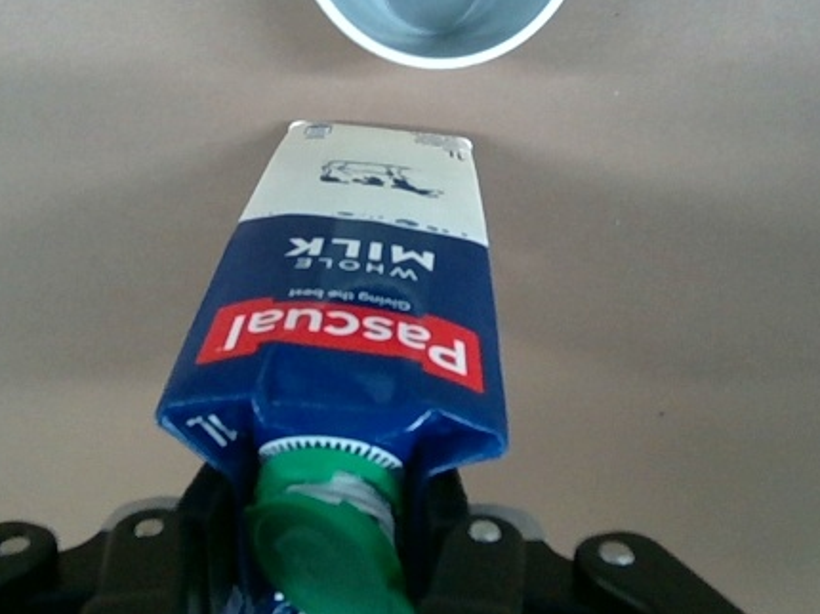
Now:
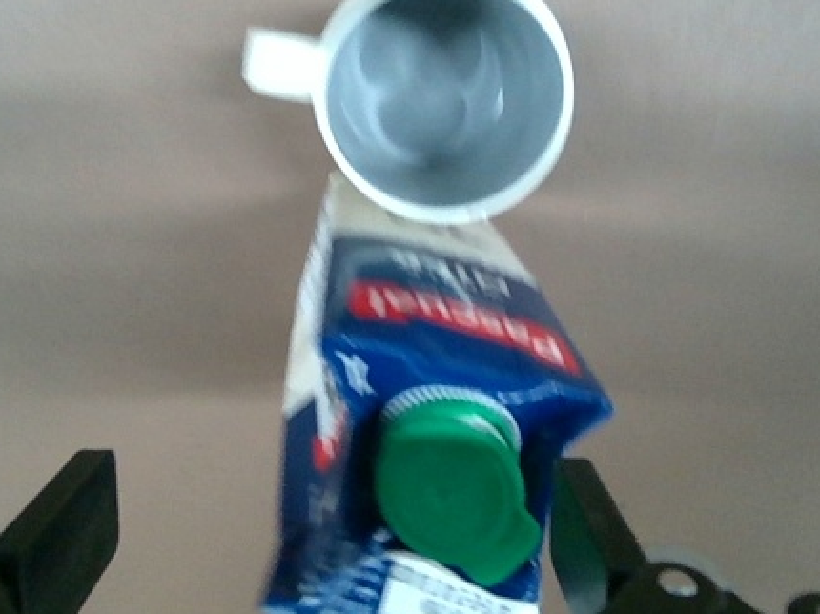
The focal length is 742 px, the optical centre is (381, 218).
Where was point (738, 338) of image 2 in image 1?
[791, 228]
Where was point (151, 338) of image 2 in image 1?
[155, 241]
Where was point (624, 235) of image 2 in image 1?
[660, 114]
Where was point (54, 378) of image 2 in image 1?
[59, 285]
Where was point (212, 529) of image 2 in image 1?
hidden
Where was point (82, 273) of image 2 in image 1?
[81, 173]
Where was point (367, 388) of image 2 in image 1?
moved
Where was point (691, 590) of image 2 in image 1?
on the gripper
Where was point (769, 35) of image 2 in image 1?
out of view
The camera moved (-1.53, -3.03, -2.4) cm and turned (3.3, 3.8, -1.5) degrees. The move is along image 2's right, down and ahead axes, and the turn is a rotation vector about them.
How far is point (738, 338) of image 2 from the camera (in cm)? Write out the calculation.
Match in image 1: (791, 228)
Lens distortion: small
Without the rotation = (791, 228) rotated by (-3.3, -3.8, 1.5) degrees = (729, 280)
Disparity in y = 280 - 338 = -58 px
Pixels from centre = 280 - 218 = 62 px
Depth = (focal length * move down - pixels from centre * move ahead) / disparity = (742 * (-3.03) - 62 * (-2.4)) / (-58) = (-2248.26 - (-148.8)) / (-58) = -2099.46 / (-58) = 36.2 cm
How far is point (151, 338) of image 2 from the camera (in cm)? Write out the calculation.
Match in image 1: (155, 241)
Lens distortion: small
Without the rotation = (155, 241) rotated by (-3.3, -3.8, 1.5) degrees = (98, 278)
Disparity in y = 278 - 338 = -60 px
Pixels from centre = 278 - 218 = 60 px
Depth = (focal length * move down - pixels from centre * move ahead) / disparity = (742 * (-3.03) - 60 * (-2.4)) / (-60) = (-2248.26 - (-144)) / (-60) = -2104.26 / (-60) = 35.1 cm
